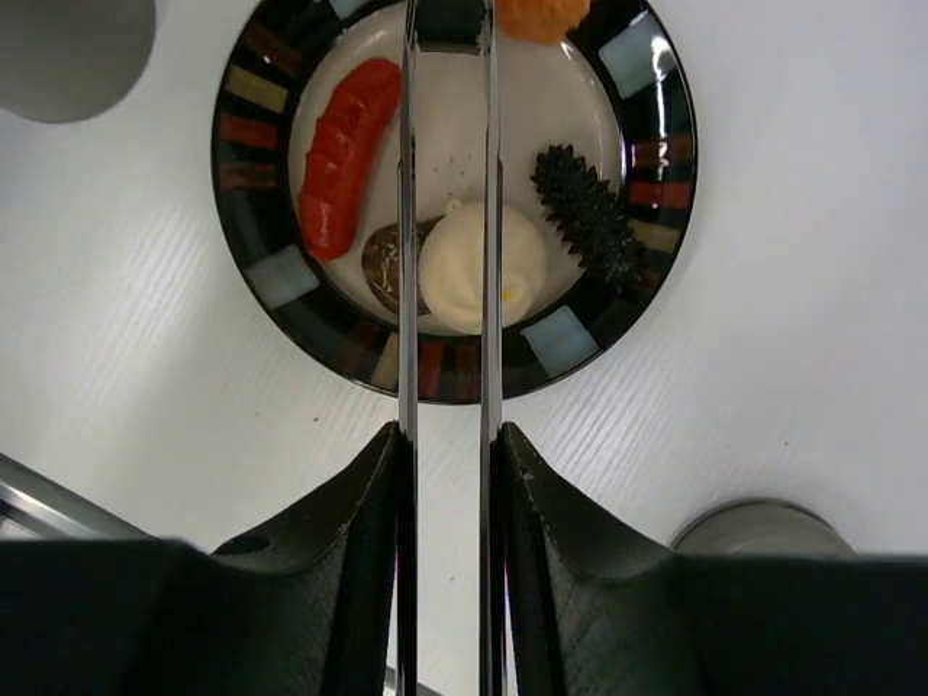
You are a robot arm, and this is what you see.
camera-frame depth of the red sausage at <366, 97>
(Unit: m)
0.252 m
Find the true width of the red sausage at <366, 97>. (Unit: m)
0.027 m
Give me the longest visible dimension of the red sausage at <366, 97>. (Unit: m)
0.093 m
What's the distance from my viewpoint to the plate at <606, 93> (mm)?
266 mm
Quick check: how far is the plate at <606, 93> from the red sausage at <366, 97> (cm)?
11.2 cm
